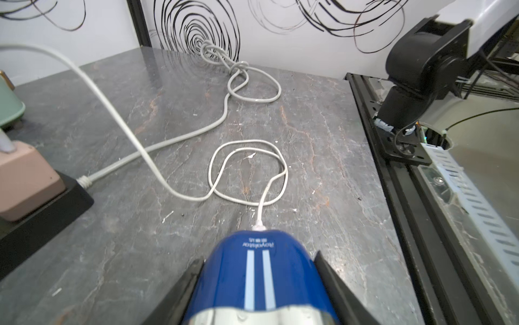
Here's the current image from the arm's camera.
The distance between the lens and the electric shaver located at x=258, y=275 is 0.07 metres.
